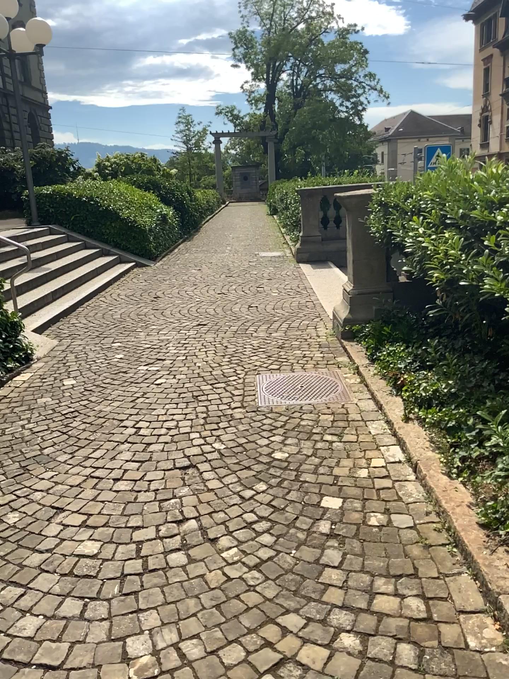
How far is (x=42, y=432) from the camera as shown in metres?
3.76

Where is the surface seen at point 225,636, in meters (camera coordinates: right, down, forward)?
(-0.10, 1.06, 1.97)

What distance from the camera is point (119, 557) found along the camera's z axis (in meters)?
2.42

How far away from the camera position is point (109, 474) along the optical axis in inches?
123

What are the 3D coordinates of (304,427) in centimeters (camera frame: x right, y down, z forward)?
(33, 62, 366)

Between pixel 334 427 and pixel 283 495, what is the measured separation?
0.89m

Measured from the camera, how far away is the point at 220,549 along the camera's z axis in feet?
8.02

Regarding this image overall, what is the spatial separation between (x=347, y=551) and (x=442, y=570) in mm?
386

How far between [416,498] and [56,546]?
1694 mm

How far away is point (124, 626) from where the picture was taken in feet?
6.66

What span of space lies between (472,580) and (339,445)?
131cm

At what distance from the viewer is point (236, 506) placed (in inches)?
109

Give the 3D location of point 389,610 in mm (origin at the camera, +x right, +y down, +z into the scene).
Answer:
(495, 1008, 2045)

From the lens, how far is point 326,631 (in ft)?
6.47

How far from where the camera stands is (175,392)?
4457mm

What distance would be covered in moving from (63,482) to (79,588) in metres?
0.92

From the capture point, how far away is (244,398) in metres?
4.24
